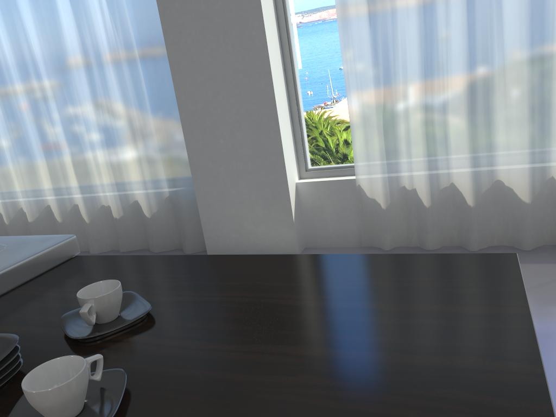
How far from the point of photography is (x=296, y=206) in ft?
11.3

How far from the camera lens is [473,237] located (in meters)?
3.00

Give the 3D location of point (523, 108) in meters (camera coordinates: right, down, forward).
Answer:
(1.38, -0.56, 2.71)

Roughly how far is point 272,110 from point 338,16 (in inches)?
27.8

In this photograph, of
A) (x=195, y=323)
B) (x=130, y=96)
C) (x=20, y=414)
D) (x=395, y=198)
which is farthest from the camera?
(x=130, y=96)

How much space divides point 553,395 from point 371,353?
1.45 metres

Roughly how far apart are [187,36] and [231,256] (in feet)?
8.26

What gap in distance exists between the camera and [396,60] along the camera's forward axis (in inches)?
115

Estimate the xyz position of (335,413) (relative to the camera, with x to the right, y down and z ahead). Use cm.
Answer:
(7, 24, 56)

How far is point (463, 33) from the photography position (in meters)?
2.69

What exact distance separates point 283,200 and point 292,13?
49.7 inches

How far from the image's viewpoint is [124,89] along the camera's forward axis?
3.61 m

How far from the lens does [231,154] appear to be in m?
3.40

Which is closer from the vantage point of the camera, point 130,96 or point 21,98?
point 130,96

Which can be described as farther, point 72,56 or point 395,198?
point 72,56

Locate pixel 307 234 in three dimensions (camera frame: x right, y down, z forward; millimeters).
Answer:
(218, 190, 3541)

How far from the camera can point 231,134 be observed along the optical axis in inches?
132

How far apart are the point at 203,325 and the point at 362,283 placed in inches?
11.7

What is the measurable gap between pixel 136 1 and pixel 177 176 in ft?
4.12

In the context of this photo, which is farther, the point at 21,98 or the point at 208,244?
the point at 21,98

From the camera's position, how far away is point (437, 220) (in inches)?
121

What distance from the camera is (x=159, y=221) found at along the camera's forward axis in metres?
3.88

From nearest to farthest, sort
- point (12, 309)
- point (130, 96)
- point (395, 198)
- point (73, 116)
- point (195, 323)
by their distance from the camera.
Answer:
point (195, 323) → point (12, 309) → point (395, 198) → point (130, 96) → point (73, 116)
